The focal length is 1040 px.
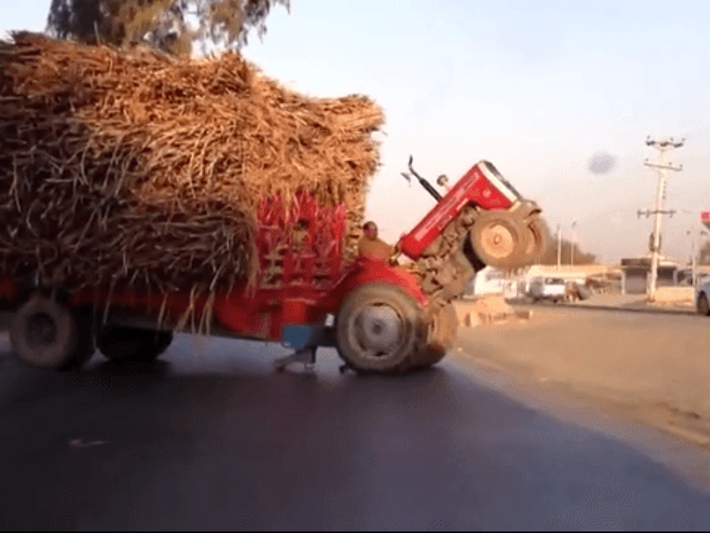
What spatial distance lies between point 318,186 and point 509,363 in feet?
17.2

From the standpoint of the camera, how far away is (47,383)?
33.1 ft

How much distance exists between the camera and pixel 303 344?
415 inches

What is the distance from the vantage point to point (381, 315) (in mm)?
10941

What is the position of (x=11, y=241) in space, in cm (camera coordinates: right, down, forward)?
(-329, -24, 989)

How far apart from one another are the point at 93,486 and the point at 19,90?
201 inches

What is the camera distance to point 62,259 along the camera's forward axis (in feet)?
32.3

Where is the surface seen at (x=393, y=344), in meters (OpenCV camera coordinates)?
(0.41, 0.83, 10.97)

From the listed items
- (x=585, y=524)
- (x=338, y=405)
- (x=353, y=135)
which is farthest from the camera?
(x=353, y=135)

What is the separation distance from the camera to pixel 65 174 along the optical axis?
31.0ft

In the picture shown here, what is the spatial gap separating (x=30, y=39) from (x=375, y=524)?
22.6 ft

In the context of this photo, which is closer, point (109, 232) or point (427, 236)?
point (109, 232)

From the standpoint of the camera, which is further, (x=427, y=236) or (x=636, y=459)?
(x=427, y=236)

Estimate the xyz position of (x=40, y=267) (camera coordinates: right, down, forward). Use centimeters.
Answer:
(-304, 1, 1001)

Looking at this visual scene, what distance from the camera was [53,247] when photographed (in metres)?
9.81

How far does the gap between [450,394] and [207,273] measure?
101 inches

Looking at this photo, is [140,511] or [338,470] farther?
[338,470]

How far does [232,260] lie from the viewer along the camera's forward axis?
960 centimetres

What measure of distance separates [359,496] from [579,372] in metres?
8.77

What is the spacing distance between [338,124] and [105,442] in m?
5.20

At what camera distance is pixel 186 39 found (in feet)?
79.1

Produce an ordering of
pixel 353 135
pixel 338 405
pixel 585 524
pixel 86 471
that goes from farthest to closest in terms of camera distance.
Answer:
pixel 353 135
pixel 338 405
pixel 86 471
pixel 585 524

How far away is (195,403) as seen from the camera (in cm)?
884
